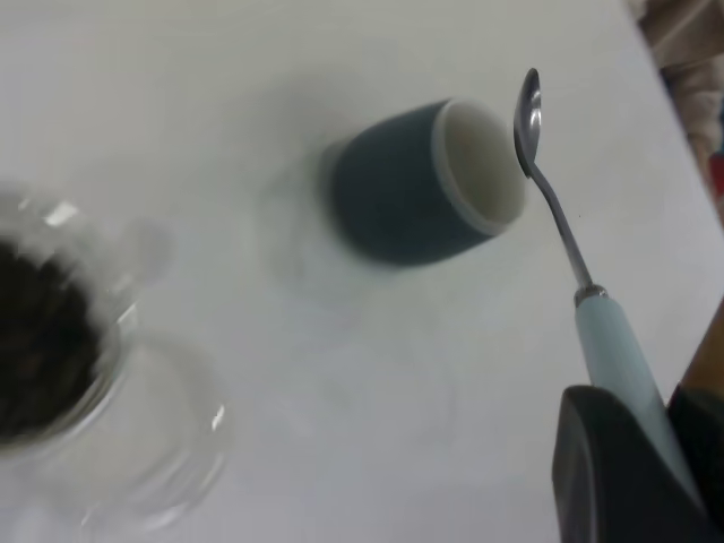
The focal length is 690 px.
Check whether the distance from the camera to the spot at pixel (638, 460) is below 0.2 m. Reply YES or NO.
YES
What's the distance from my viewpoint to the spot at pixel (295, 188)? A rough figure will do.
The depth of the spot at pixel (295, 188) is 0.40 m.
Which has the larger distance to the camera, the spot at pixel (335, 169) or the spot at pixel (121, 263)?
In this photo, of the spot at pixel (335, 169) and the spot at pixel (121, 263), the more distant one is the spot at pixel (335, 169).
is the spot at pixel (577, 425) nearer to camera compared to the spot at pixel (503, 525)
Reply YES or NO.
YES
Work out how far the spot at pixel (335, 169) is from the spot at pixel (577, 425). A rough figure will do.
The 3D distance between the spot at pixel (335, 169) and the spot at pixel (577, 425) comes to 0.32 m.
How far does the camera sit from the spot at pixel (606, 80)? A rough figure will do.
The depth of the spot at pixel (606, 80) is 0.73 m.
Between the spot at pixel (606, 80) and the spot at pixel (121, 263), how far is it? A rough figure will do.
The real-world distance between the spot at pixel (121, 263) and the spot at pixel (606, 80) is approximately 0.58 m.
